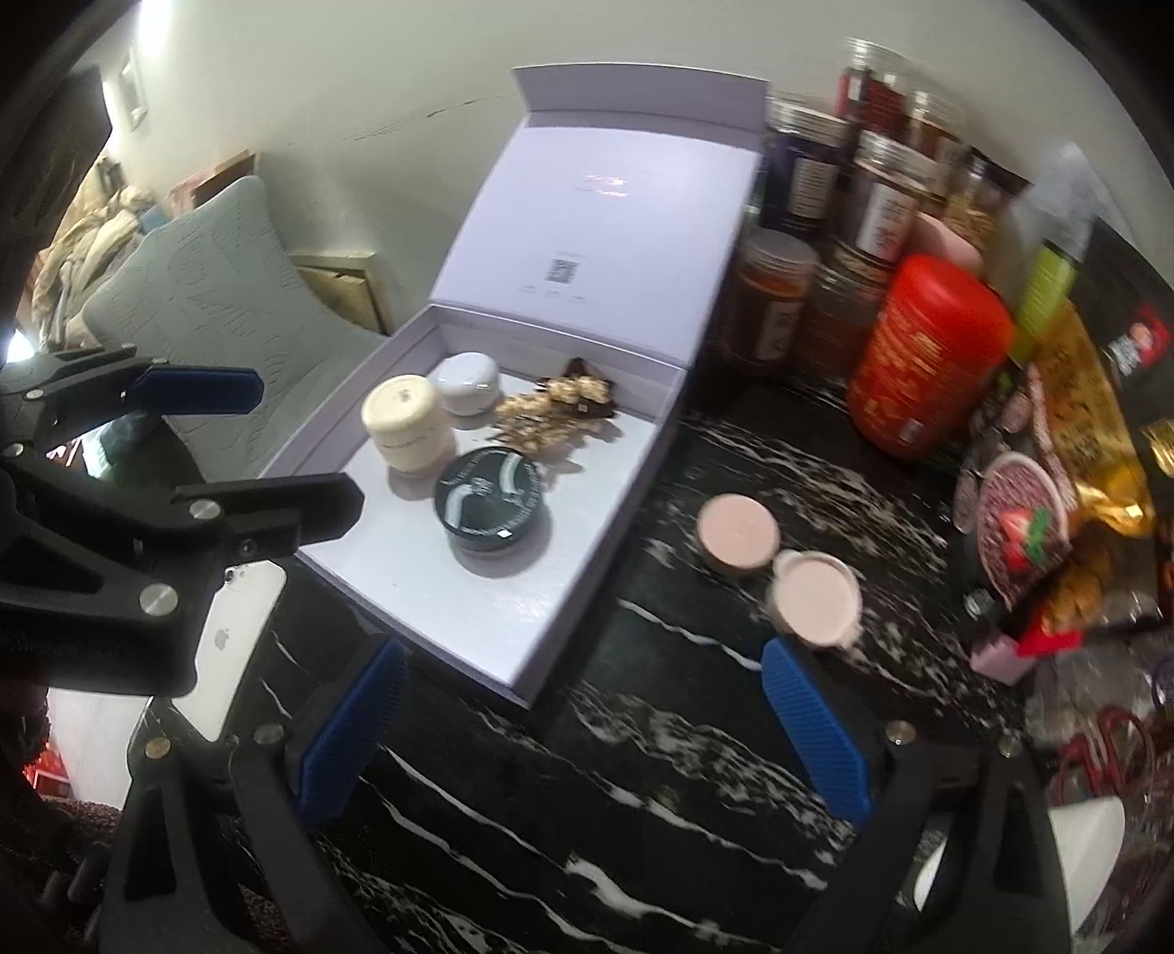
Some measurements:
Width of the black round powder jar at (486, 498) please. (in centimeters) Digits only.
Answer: 6.6
